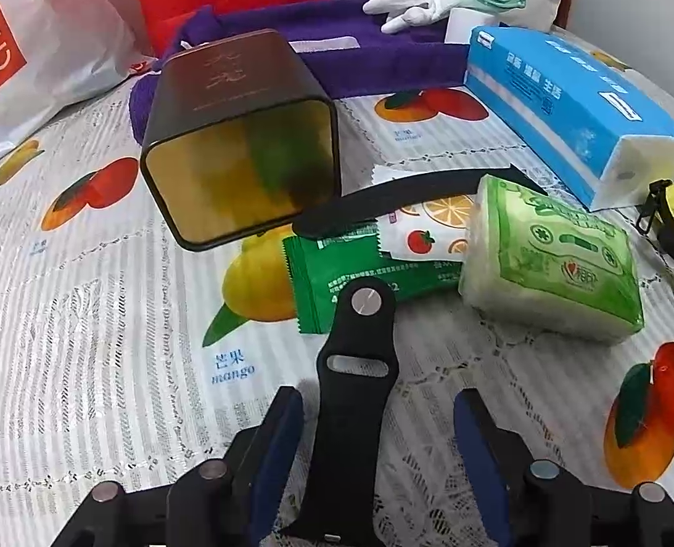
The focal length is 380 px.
* **camera range gap point [600, 278] over point [133, 509] (cm):** 5.0
* **the black strap at [350, 416] depth (from camera) (cm):** 11.8
* **true distance the black strap at [350, 416] to point [152, 124] (cm):** 13.8
* **measured distance point [405, 456] to point [70, 305] (cm):** 17.1
